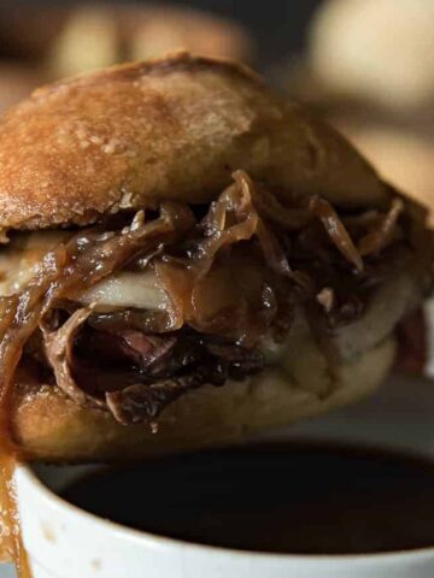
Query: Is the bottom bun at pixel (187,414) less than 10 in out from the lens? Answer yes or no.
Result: no
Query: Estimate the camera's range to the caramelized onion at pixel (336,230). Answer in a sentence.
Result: Relative to the camera, the caramelized onion at pixel (336,230) sits at a depth of 15.6 in.
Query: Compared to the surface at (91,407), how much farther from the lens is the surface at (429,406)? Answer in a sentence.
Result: How much farther the surface at (429,406) is than the surface at (91,407) from the camera: 4.9 in.
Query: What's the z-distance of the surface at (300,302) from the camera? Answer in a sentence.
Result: The estimated depth of the surface at (300,302) from the camera is 15.6 in.
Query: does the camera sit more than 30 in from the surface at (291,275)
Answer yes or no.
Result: no
